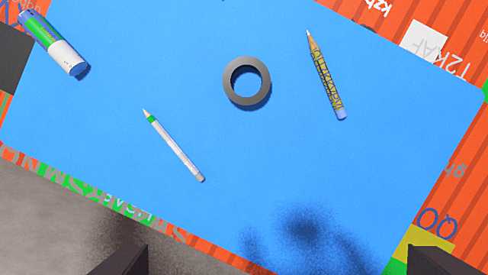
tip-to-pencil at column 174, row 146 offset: 85 mm to the left / 7 mm up / 216 mm forward
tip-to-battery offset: 198 mm to the left / 111 mm up / 201 mm forward
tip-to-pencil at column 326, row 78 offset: 74 mm to the right / 78 mm up / 211 mm forward
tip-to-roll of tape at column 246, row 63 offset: 8 mm to the left / 91 mm up / 202 mm forward
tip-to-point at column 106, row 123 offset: 159 mm to the left / 31 mm up / 223 mm forward
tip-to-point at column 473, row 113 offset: 234 mm to the right / 42 mm up / 221 mm forward
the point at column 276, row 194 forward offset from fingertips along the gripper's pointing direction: 223 mm
